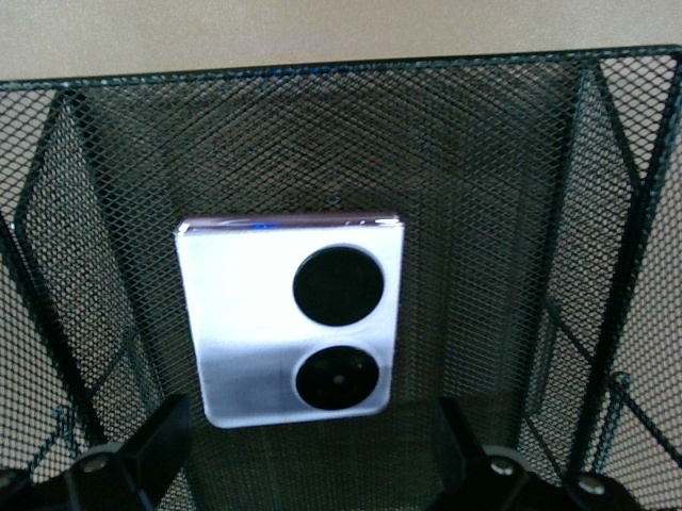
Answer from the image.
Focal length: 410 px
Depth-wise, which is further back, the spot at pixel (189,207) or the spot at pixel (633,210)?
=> When the spot at pixel (189,207) and the spot at pixel (633,210) are compared by camera distance, the farther is the spot at pixel (189,207).
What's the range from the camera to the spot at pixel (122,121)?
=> The distance between the lens and the spot at pixel (122,121) is 0.194 metres.
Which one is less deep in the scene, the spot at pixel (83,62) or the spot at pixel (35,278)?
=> Of the spot at pixel (83,62) and the spot at pixel (35,278), the one in front from the camera's view is the spot at pixel (35,278).
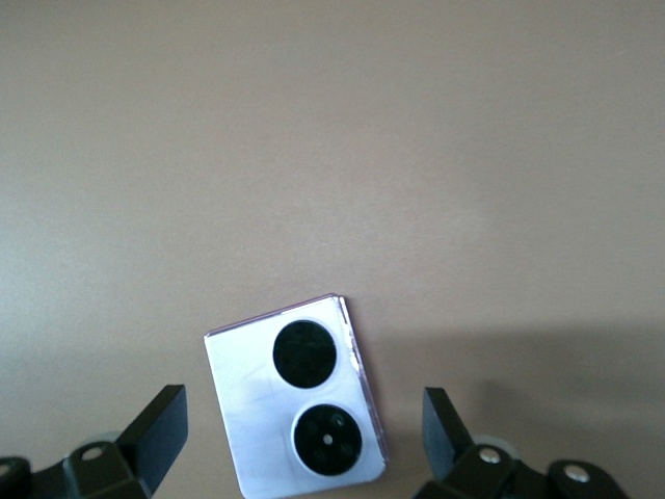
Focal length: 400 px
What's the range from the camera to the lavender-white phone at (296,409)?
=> The distance between the lens and the lavender-white phone at (296,409) is 0.190 metres.
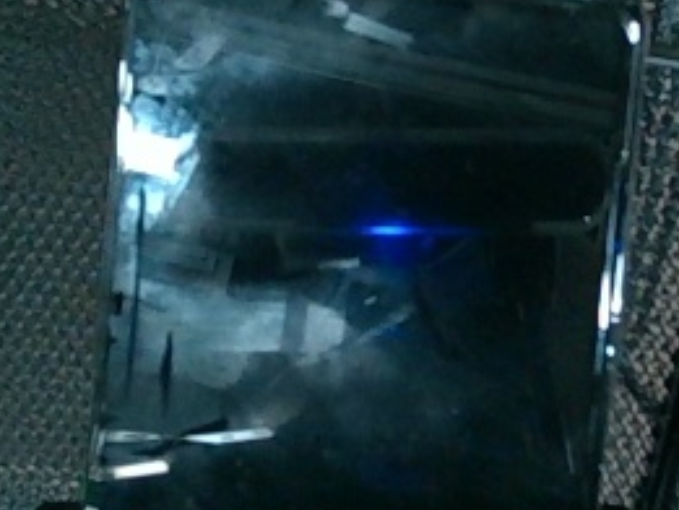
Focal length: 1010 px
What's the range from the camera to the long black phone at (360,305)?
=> The distance between the lens and the long black phone at (360,305) is 0.140 metres.
